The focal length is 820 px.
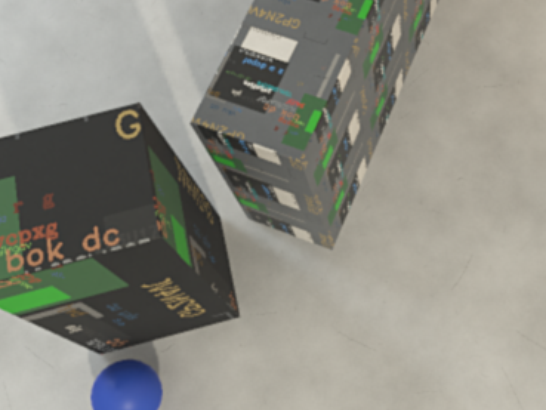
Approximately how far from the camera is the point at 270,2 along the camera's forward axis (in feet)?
1.370

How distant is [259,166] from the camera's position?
419 mm

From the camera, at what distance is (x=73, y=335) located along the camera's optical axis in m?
0.470

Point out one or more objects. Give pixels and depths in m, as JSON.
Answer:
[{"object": "ball", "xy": [126, 394], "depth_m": 0.473}, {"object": "box", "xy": [91, 233], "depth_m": 0.368}]

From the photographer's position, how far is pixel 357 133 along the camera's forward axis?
1.554 feet

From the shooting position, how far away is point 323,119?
39.5 centimetres

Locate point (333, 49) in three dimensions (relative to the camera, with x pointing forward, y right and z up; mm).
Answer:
(402, 30, 77)

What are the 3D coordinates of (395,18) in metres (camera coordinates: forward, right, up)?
(0.464, 0.071, 0.108)

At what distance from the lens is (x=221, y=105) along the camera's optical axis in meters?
0.402

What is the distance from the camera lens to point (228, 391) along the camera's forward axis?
1.648ft

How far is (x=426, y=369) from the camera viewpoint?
1.593 feet
